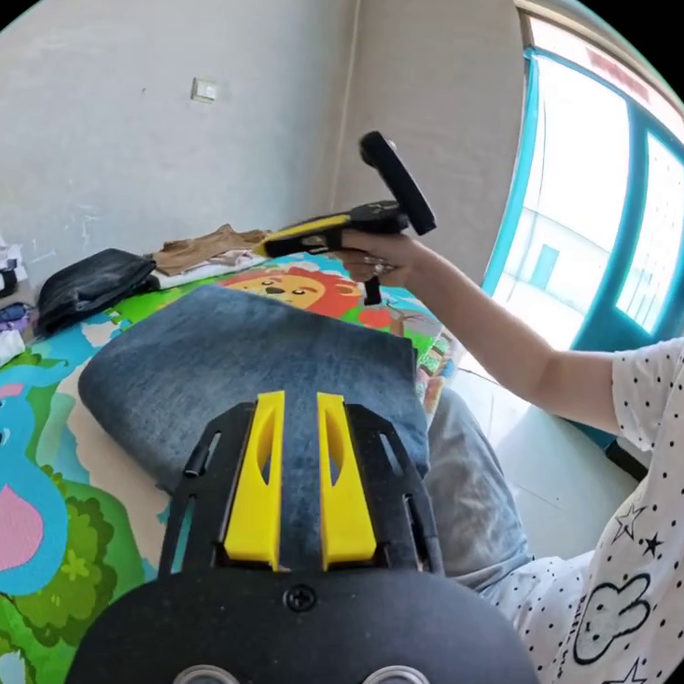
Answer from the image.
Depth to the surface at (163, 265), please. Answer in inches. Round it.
27 inches.
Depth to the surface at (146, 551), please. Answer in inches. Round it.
6 inches.
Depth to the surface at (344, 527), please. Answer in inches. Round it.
2 inches.
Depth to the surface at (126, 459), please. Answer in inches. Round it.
8 inches.
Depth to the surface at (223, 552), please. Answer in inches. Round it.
2 inches.
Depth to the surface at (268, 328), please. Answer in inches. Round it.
14 inches.
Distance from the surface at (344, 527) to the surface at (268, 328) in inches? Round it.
I'd say 13 inches.
